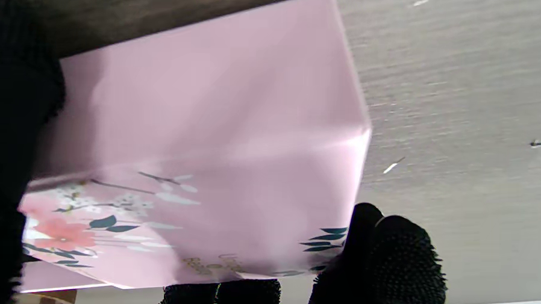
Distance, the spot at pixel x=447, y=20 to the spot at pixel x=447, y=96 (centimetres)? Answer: about 2.7 cm
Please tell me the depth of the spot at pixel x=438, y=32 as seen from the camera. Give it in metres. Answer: about 0.074 m
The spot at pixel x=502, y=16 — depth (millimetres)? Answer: about 71 mm
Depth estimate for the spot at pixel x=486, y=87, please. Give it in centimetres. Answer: about 9.1 cm
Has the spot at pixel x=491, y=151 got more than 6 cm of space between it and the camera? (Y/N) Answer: Y
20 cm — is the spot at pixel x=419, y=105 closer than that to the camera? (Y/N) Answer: Y
